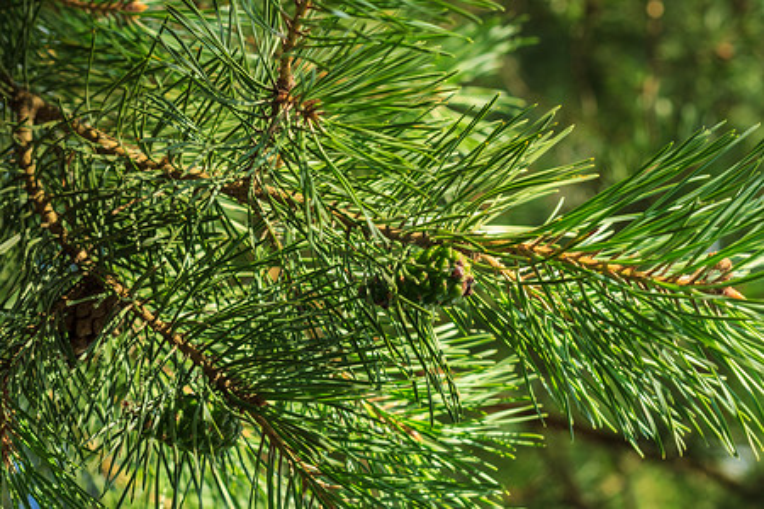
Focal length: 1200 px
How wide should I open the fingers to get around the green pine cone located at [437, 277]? Just about 22 mm.
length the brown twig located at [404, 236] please Best guess, 303 mm.
